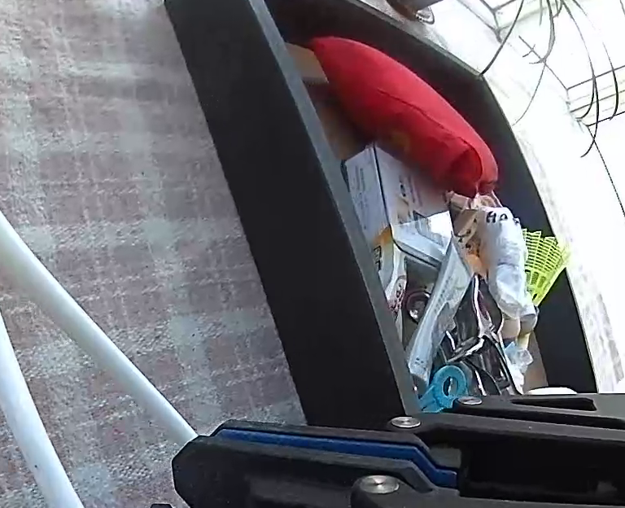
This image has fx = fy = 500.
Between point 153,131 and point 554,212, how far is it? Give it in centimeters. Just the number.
61.9
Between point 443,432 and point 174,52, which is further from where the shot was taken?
point 174,52
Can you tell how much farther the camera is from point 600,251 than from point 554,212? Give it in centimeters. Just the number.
24.5
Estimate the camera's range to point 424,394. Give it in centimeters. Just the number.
22.3
